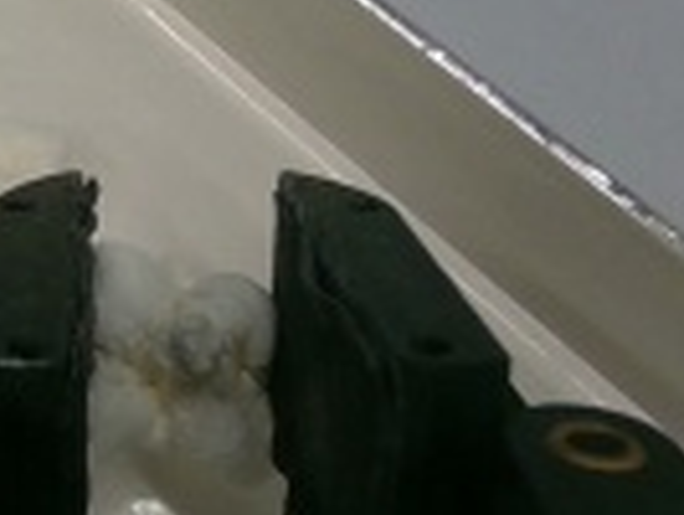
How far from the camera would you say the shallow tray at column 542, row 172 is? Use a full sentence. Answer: From the lens, the shallow tray at column 542, row 172 is about 12.1 centimeters away.
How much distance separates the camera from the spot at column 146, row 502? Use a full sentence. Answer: The distance from the camera to the spot at column 146, row 502 is 11.0 centimeters.
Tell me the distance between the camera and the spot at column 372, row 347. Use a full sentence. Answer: The distance between the lens and the spot at column 372, row 347 is 7.8 centimeters.
